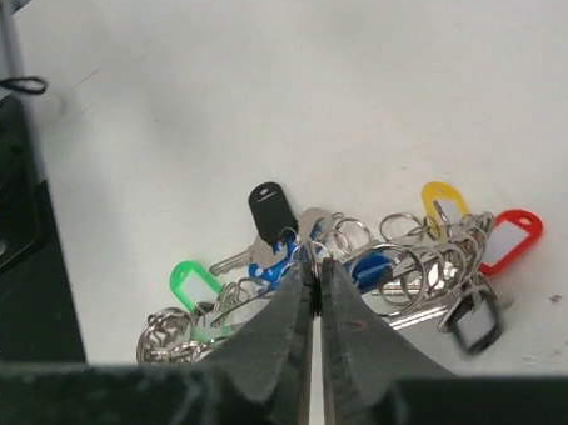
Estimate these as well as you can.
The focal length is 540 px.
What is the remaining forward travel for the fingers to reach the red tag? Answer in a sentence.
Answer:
Ignoring sideways offset, the red tag is ahead of the fingertips along the gripper's pointing direction by 7.5 centimetres.
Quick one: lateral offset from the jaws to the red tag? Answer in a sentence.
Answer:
Seen from the wrist camera, the red tag is offset from the fingertips by 9.4 centimetres to the right.
